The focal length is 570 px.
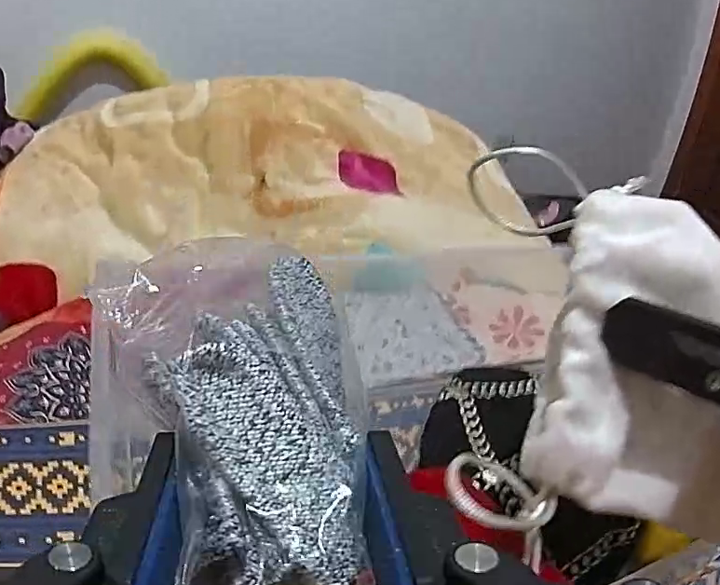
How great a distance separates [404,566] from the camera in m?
0.080

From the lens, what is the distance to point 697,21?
1851mm

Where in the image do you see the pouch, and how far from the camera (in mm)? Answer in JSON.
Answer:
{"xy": [593, 387], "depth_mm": 148}

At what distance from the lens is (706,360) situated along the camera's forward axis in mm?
118

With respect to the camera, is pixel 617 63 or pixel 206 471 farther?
pixel 617 63

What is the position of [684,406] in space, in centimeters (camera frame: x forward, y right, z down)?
(13.8, 9.1, 3.0)

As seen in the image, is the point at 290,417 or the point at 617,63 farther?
the point at 617,63

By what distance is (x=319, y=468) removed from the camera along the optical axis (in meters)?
0.109

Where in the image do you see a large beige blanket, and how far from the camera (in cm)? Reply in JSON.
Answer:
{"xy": [240, 170], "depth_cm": 68.8}

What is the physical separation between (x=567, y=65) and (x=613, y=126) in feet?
1.262

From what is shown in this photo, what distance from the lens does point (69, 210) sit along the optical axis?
0.578m

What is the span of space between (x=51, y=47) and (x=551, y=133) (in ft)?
5.378

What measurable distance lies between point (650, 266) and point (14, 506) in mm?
241

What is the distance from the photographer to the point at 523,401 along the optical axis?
9.68 inches

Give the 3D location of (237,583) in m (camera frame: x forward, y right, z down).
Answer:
(0.101, -0.023, 0.058)

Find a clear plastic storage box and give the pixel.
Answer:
(473, 281)

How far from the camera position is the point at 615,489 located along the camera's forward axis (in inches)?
5.53

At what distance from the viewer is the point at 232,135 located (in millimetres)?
701

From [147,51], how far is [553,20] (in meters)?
1.265

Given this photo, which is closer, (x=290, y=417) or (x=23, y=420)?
(x=290, y=417)
